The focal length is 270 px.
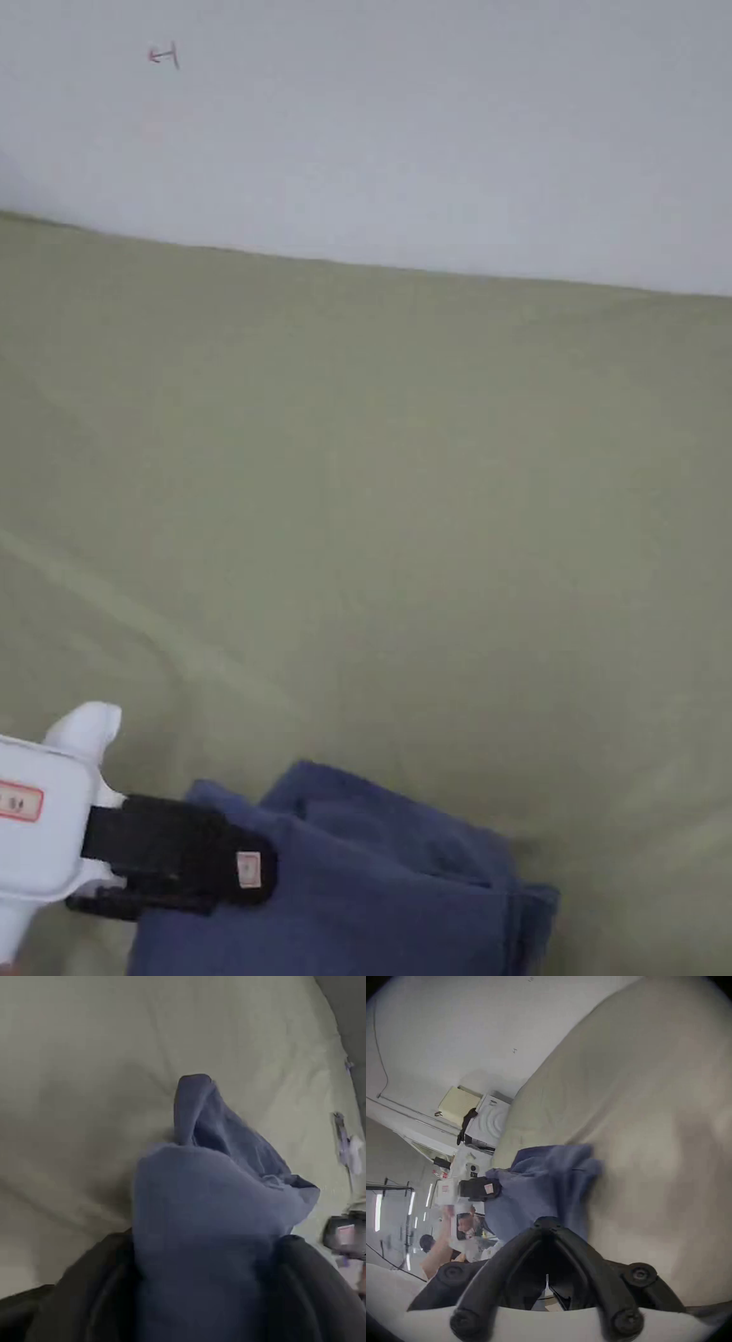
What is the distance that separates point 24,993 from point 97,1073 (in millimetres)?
62

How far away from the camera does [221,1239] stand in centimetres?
9.1

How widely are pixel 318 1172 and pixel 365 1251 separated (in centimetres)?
24.5

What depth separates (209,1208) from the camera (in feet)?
0.308

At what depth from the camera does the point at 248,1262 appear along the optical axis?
89 mm

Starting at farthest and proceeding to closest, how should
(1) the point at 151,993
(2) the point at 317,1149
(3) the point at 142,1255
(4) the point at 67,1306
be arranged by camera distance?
(2) the point at 317,1149 → (1) the point at 151,993 → (3) the point at 142,1255 → (4) the point at 67,1306

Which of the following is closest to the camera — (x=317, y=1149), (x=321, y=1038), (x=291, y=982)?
(x=317, y=1149)

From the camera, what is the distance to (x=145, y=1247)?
94 millimetres

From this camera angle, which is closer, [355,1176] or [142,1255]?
[142,1255]

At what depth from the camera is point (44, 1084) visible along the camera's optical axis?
0.121m

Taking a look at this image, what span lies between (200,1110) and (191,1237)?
57mm

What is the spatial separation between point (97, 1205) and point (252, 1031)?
0.293 meters

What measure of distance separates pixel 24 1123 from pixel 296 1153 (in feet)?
1.196

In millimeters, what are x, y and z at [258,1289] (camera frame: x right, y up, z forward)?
(25, -46, 86)

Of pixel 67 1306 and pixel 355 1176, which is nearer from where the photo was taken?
pixel 67 1306

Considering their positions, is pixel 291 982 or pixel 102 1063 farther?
pixel 291 982

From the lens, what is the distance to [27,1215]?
0.111 metres

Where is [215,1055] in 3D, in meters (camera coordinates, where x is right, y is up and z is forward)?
(0.029, 0.096, 0.239)

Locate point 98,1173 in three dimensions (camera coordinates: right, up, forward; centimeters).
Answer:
(-4.5, -0.8, 14.2)

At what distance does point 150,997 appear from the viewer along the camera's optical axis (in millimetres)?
179

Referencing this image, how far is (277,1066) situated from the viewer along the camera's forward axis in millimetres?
372

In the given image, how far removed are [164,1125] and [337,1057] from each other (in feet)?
2.985

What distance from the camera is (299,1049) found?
491 mm
